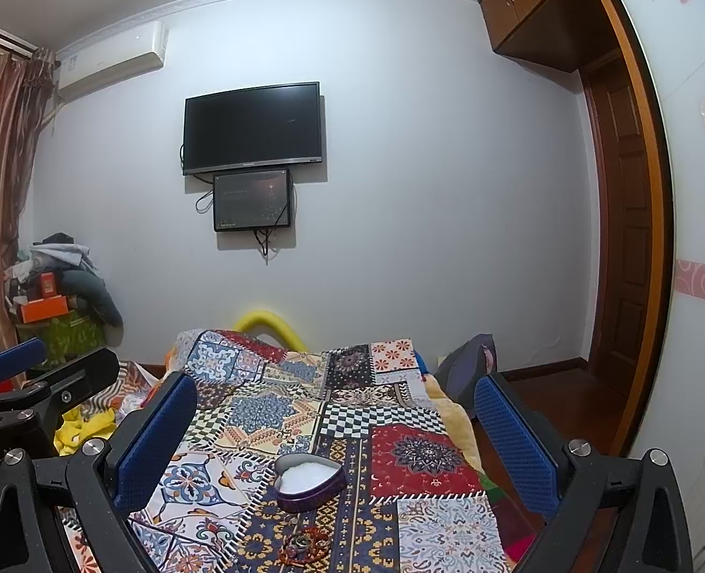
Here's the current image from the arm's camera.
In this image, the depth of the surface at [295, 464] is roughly 43.0 centimetres.
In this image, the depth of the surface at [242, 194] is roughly 150.4 centimetres.
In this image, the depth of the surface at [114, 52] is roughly 123.3 centimetres.
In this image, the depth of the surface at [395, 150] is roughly 158.7 centimetres.
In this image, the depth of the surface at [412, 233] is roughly 166.0 centimetres.
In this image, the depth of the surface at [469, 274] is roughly 171.6 centimetres.
